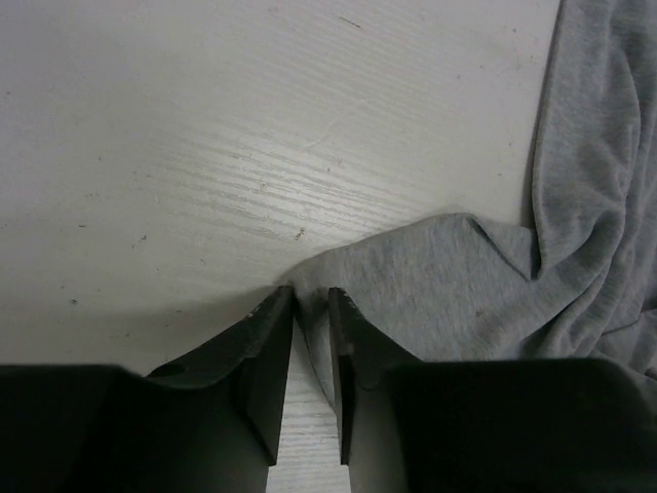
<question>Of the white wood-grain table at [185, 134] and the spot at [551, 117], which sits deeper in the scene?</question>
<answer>spot at [551, 117]</answer>
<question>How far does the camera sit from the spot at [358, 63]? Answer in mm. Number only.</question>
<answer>160</answer>
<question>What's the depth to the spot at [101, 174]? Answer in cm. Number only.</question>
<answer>12.5</answer>
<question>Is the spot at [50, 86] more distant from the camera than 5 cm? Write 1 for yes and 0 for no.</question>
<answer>1</answer>
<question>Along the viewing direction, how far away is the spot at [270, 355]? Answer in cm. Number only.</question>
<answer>11.1</answer>
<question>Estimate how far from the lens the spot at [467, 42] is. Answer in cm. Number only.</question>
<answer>18.3</answer>
